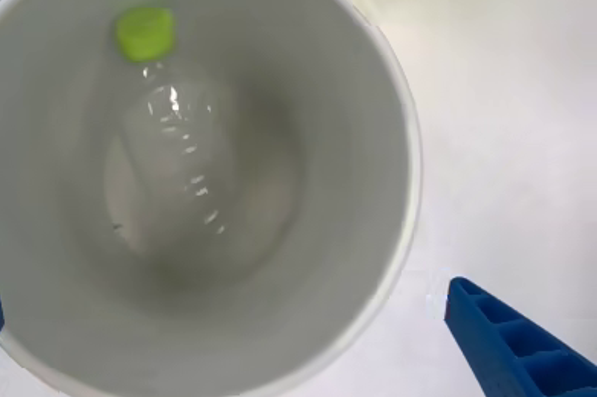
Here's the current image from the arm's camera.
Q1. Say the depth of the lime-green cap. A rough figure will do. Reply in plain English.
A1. Estimated at 321 mm.

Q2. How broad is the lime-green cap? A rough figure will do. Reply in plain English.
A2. Roughly 31 mm.

